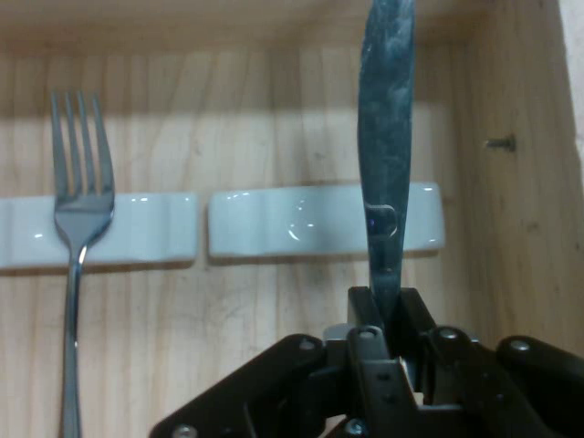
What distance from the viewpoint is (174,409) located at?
0.26 metres

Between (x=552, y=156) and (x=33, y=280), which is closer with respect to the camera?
(x=552, y=156)

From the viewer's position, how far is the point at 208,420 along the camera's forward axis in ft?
0.34

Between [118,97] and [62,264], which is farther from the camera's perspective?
[118,97]

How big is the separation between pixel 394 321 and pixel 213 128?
0.16m

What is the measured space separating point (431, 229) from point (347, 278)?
0.05m

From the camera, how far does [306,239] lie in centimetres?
27.0

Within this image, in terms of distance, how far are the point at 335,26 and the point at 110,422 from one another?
0.730 feet

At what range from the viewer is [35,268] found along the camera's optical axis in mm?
275

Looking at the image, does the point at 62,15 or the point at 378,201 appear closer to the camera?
the point at 378,201

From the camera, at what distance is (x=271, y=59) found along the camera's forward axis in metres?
0.30

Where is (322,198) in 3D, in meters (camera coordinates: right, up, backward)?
(0.015, 0.010, -0.273)

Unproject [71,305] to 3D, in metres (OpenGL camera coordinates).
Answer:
(-0.107, -0.042, -0.269)

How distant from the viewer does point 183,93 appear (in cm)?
29.4

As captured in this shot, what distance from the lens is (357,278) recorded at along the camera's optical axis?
276 mm

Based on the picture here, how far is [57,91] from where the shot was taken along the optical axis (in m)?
0.29

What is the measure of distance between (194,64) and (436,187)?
0.14 metres

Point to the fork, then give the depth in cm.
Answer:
[77,228], 26.7 cm
